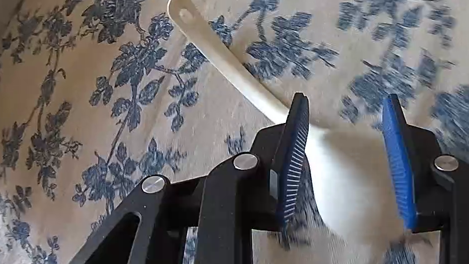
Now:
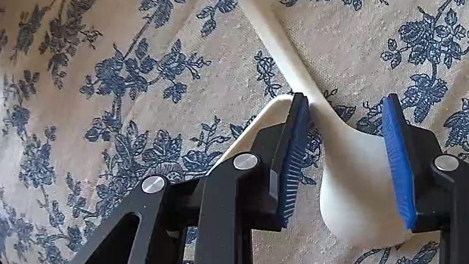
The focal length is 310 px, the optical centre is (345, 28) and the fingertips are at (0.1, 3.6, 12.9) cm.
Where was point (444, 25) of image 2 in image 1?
[392, 71]
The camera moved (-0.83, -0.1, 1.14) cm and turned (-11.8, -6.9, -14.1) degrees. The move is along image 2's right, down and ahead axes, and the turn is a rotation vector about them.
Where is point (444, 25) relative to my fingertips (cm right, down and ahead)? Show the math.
In image 1: (392, 71)
Lens distortion: too large to triangulate
Depth by eye ≈ 15.5 cm
Right of the camera ≈ 5.2 cm
Down from the camera ≈ -0.1 cm
Offset = (right, down, depth) − fingertips = (5.2, -0.1, 15.5) − (0.1, 3.6, 12.9) = (5.1, -3.7, 2.6) cm
If I closed now, would that point be between the fingertips? no
